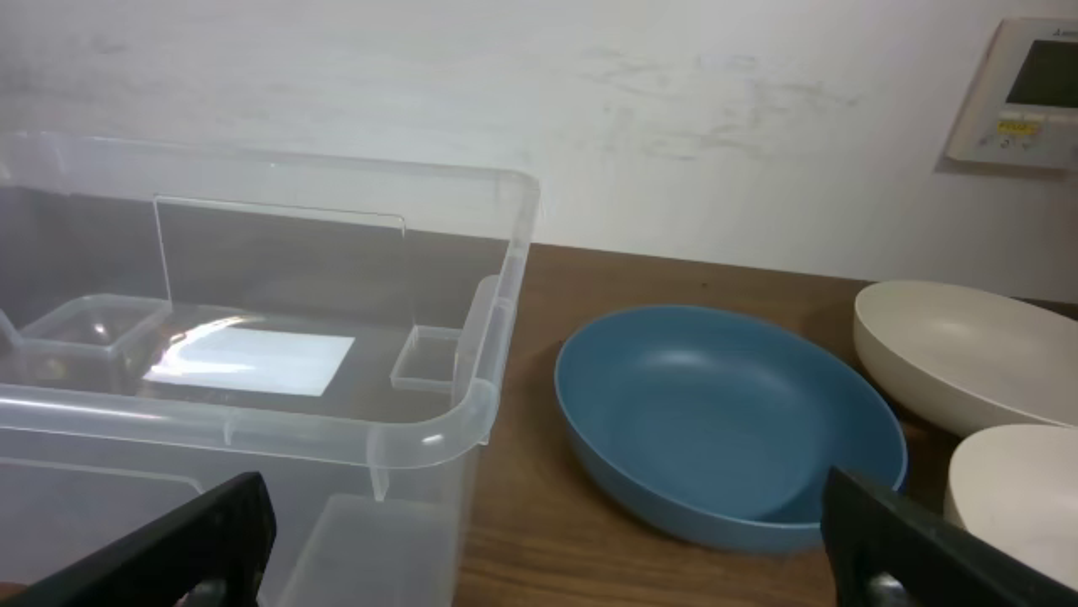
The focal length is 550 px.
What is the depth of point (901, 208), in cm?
56.6
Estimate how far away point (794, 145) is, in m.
0.55
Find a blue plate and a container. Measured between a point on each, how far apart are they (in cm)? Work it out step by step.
Blue plate: at (716, 412), depth ≈ 37.6 cm
Container: at (260, 297), depth ≈ 44.3 cm
Gap in the image plane ≈ 35.8 cm
Depth gap = 44.3 − 37.6 = 6.7 cm
Distance = √(gap in the image plane² + depth gap²) = √(35.8² + 6.7²) = 36.4 cm
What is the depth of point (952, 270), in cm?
59.0
